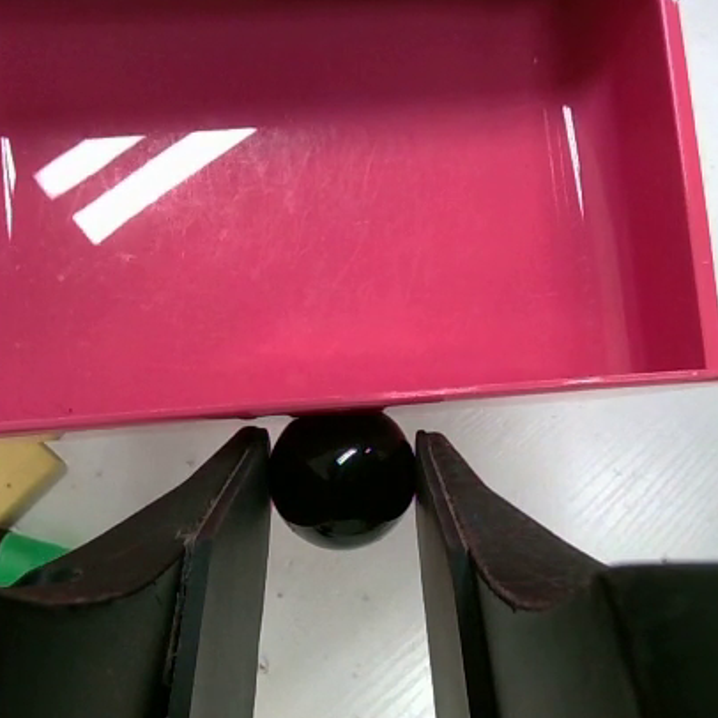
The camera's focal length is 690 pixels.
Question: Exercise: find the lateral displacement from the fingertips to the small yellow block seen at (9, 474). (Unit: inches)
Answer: Approximately 5.0 inches to the left.

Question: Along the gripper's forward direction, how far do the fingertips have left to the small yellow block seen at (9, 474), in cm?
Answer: Approximately 4.7 centimeters.

